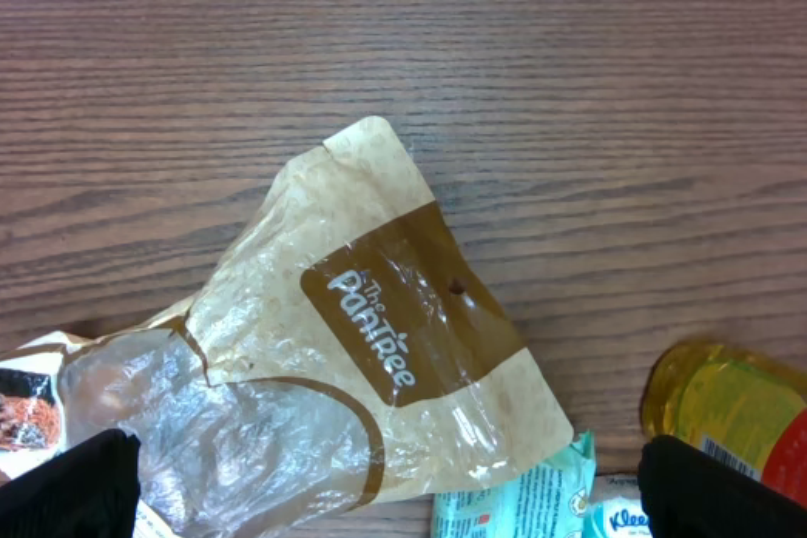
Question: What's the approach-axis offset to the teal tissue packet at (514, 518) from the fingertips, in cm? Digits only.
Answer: 8.3

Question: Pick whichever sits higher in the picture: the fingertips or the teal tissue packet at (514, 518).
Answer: the fingertips

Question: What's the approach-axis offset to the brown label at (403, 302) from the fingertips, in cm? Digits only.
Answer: 9.9

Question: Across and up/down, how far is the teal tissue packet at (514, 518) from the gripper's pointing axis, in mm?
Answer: right by 49, down by 117

